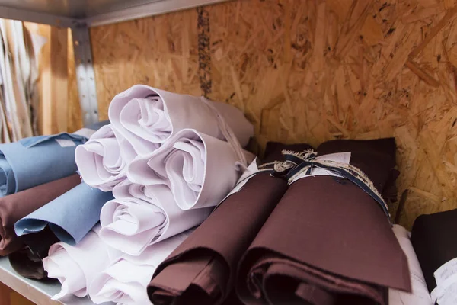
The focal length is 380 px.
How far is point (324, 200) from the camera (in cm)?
57.1
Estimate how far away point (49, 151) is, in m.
0.839
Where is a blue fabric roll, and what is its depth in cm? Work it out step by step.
Position in the image: (67, 214)
Edges: (16, 233), (113, 197)
Size in pixels = √((113 − 16)² + (233 − 197)²) = 103 px
Real size ≈ 18.1 cm
Distance = focal length × real size ÷ size in pixels = 380 × 18.1 ÷ 103 = 66.8 cm
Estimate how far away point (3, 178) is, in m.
0.778
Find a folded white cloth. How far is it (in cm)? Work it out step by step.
Position in the image: (170, 117)
Edges: (108, 113), (251, 124)
Size in pixels = √((251 − 108)² + (124 − 113)²) = 143 px
Real size ≈ 26.3 cm
Distance = focal length × real size ÷ size in pixels = 380 × 26.3 ÷ 143 = 69.9 cm
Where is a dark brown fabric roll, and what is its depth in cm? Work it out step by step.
Position in the image: (33, 254)
Edges: (21, 275), (49, 228)
Size in pixels = √((49 − 21)² + (275 − 228)²) = 55 px
Real size ≈ 10.0 cm
Distance = focal length × real size ÷ size in pixels = 380 × 10.0 ÷ 55 = 69.1 cm
